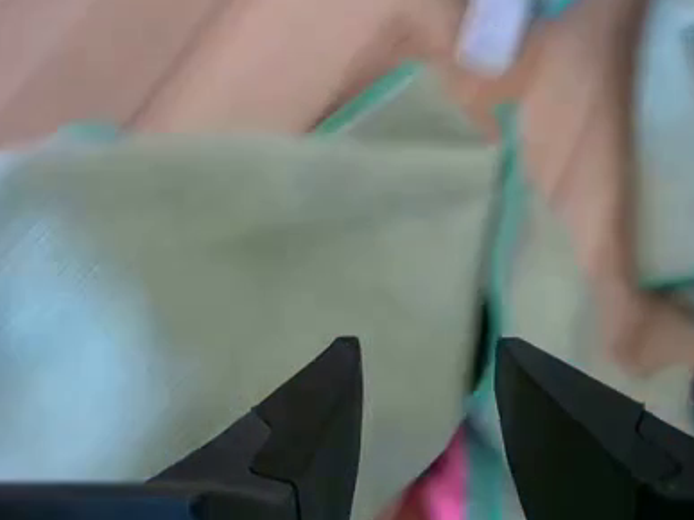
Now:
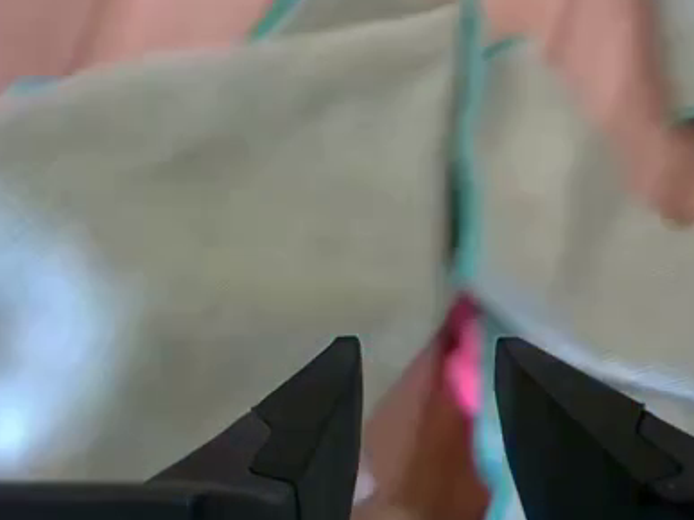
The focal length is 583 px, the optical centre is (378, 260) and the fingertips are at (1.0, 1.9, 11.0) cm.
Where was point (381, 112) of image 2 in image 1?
[429, 230]
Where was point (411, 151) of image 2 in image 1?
[452, 271]
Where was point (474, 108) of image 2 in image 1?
[504, 241]
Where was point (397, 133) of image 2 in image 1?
[442, 252]
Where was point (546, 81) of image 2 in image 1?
[552, 228]
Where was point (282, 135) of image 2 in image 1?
[342, 235]
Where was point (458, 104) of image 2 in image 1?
[492, 236]
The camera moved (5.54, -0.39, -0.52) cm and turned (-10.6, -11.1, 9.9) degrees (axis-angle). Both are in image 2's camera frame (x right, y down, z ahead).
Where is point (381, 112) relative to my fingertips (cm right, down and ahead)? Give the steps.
In image 1: (429, 230)
Lens distortion: small
Without the rotation = (429, 230) rotated by (10.6, 11.1, -9.9) degrees = (533, 97)
Disparity in x = 533 − 381 = 152 px
Pixels from centre = 533 − 378 = 155 px
Depth = (focal length × move right − pixels from centre × move ahead) ÷ disparity = (583 × 5.54 − 155 × (-0.52)) ÷ 152 = (3229.82 − (-80.6)) ÷ 152 = 3310.42 ÷ 152 = 21.8 cm
Right of the camera = (x − centre x) × depth ÷ focal length = (381 − 378) × 21.8 ÷ 583 = 0.1 cm
Down from the camera = (y − centre y) × depth ÷ focal length = (112 − 260) × 21.8 ÷ 583 = -5.5 cm
From the fingertips = (right, down, depth) − fingertips = (0.1, -5.5, 21.8) − (1.0, 1.9, 11.0) = (-0.9, -7.4, 10.8) cm
Between the fingers? no
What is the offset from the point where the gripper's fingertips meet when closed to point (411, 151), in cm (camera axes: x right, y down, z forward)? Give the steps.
In image 1: (452, 271)
Lens distortion: small
Without the rotation = (452, 271) rotated by (10.6, 11.1, -9.9) degrees = (564, 136)
Disparity in x = 564 − 411 = 153 px
Pixels from centre = 564 − 378 = 186 px
Depth = (focal length × move right − pixels from centre × move ahead) ÷ disparity = (583 × 5.54 − 186 × (-0.52)) ÷ 153 = (3229.82 − (-96.72)) ÷ 153 = 3326.54 ÷ 153 = 21.7 cm
Right of the camera = (x − centre x) × depth ÷ focal length = (411 − 378) × 21.7 ÷ 583 = 1.2 cm
Down from the camera = (y − centre y) × depth ÷ focal length = (151 − 260) × 21.7 ÷ 583 = -4.1 cm
From the fingertips = (right, down, depth) − fingertips = (1.2, -4.1, 21.7) − (1.0, 1.9, 11.0) = (0.2, -6.0, 10.7) cm
Between the fingers? no
